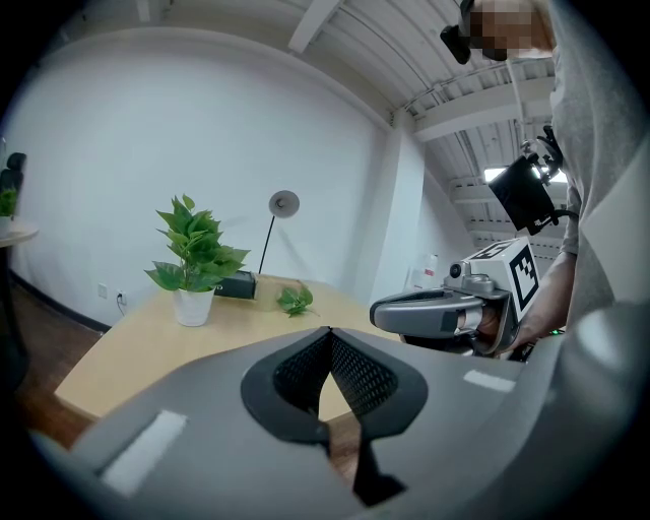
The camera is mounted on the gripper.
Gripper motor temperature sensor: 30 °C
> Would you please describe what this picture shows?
A gripper's black fingertips are in front of a light wooden table with a leafy green plant in a white pot, while a person in a grey top holds another gripper device on the right.
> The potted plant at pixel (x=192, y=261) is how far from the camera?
28 centimetres.
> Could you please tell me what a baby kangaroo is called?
A joey
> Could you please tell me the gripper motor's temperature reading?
30 °C
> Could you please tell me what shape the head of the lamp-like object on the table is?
Round
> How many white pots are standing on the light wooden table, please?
One
